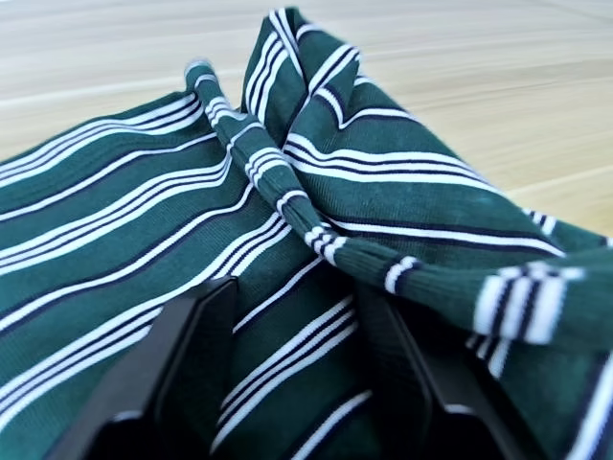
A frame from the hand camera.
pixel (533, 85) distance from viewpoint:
8in
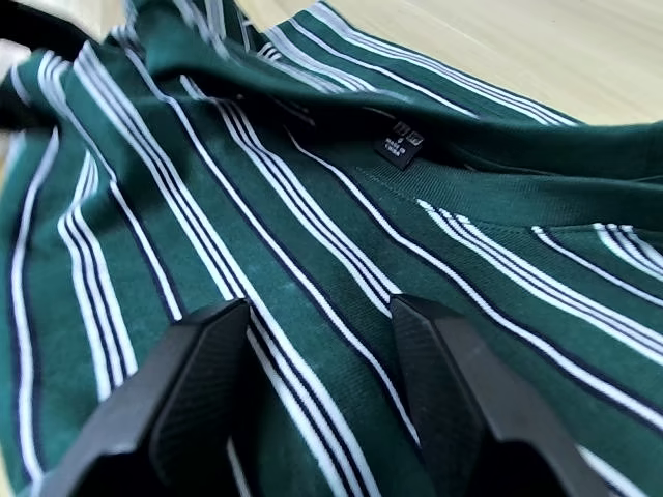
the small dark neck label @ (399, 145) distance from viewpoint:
5in
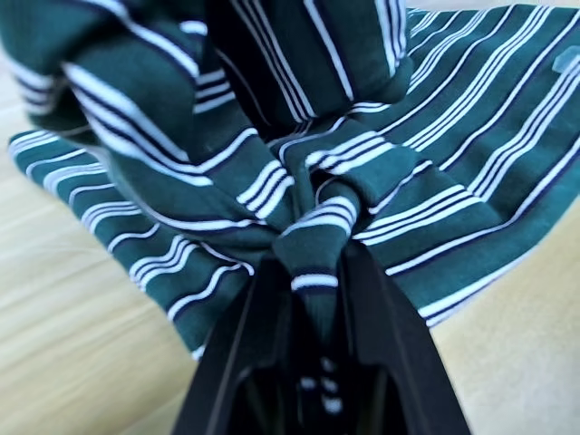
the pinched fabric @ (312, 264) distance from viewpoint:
3in
